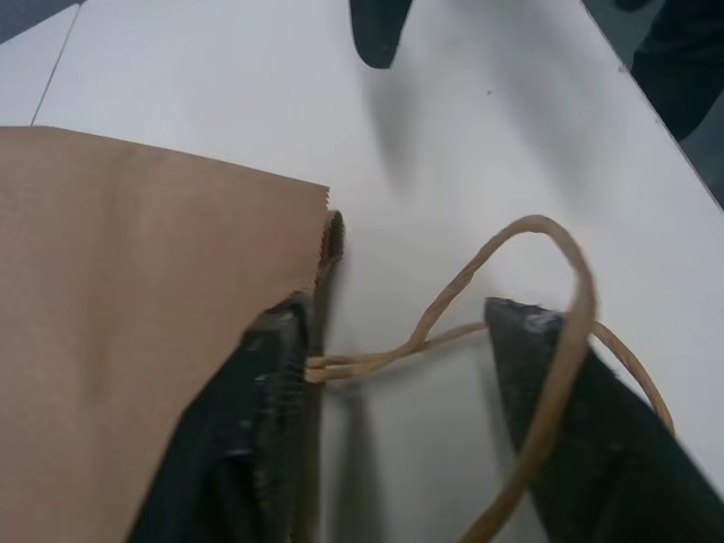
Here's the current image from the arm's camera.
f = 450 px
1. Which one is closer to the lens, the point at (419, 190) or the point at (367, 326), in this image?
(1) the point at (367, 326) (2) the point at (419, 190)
1
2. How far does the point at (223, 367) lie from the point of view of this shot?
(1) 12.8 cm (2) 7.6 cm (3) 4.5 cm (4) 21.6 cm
2
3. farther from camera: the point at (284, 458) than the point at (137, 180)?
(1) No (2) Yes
1
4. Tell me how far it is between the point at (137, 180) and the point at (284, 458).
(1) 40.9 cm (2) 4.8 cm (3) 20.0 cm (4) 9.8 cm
4
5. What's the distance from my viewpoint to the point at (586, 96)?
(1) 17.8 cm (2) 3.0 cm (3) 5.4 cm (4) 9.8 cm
1
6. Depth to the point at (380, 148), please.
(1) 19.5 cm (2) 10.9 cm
1
